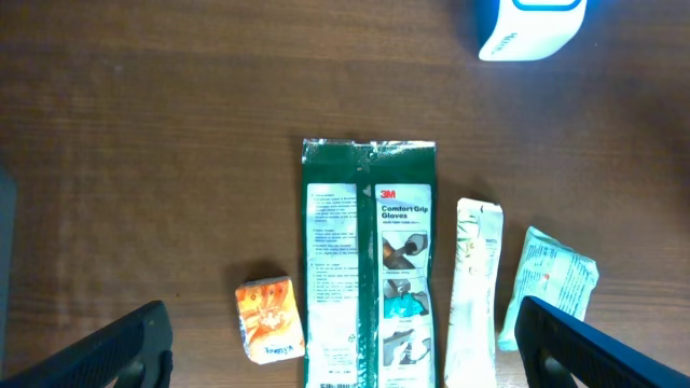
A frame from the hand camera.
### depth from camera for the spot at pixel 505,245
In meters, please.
0.386 m

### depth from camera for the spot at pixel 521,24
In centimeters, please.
33.6 cm

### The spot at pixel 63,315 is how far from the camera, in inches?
13.1 in

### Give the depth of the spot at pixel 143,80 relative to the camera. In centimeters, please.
35.4 cm

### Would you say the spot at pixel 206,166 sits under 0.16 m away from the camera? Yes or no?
no

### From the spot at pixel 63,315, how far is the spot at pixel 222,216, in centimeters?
17.6 cm

